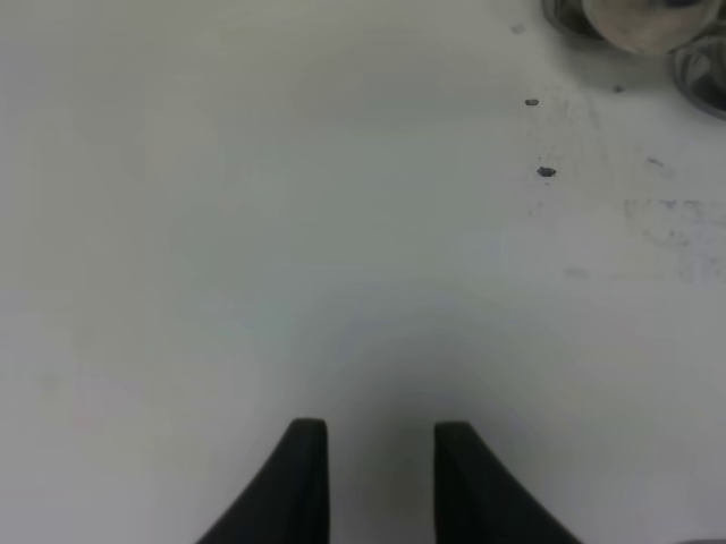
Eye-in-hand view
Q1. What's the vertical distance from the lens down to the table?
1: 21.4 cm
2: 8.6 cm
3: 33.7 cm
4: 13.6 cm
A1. 3

